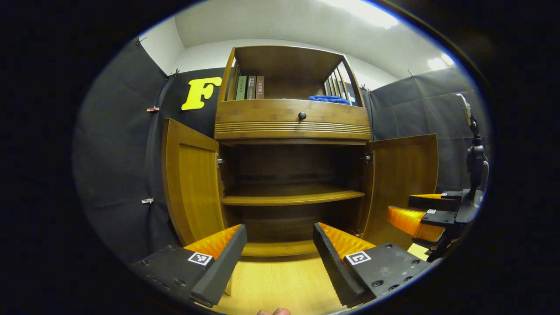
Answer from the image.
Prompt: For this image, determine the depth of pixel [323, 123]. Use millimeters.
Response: Somewhere near 453 mm.

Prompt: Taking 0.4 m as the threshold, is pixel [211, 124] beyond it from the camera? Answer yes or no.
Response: yes

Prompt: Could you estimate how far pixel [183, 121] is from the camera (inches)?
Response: I'd say 31.7 in.

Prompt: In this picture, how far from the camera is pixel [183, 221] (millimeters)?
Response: About 177 mm.

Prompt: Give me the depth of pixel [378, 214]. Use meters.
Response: Estimated at 0.398 m.

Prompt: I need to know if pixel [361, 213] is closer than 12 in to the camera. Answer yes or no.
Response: no

